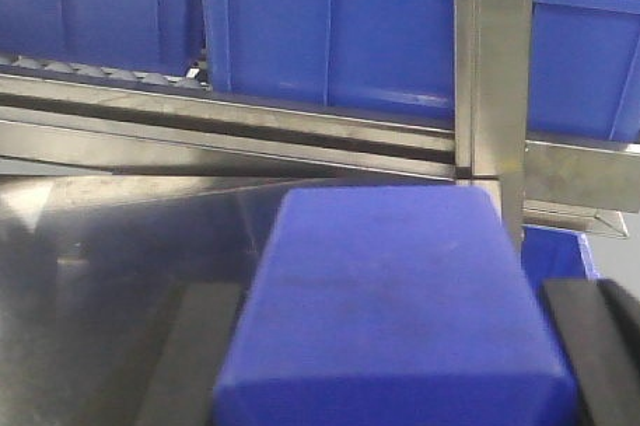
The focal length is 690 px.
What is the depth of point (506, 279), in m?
0.096
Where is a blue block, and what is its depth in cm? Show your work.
Position in the image: (397, 365)
Edge pixels: (233, 342), (556, 342)
Apparent span = 556 − 233 = 323 px
Physical span ≈ 3.9 cm
Depth = focal length × physical span / apparent span = 690 × 3.9 / 323 = 8.3 cm
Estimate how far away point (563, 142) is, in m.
0.675
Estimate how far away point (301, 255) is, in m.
0.104
